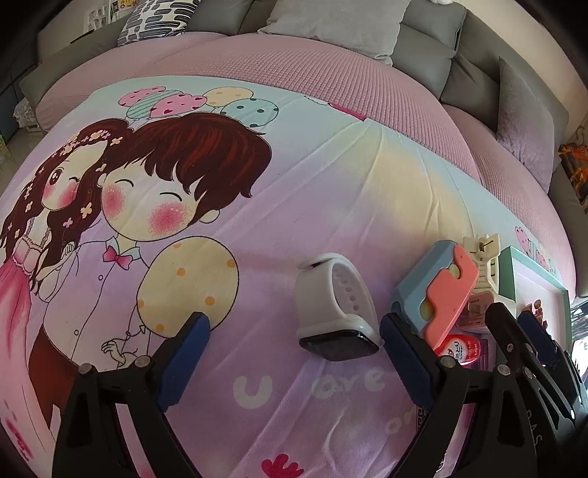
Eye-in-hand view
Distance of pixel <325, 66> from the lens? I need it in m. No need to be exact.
About 0.31 m
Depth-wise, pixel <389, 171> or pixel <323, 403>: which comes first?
Pixel <323, 403>
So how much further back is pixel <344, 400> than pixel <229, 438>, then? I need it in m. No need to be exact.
About 0.02 m
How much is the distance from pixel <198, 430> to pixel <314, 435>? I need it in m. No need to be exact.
About 0.06 m
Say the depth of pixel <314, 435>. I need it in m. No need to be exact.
About 0.10 m
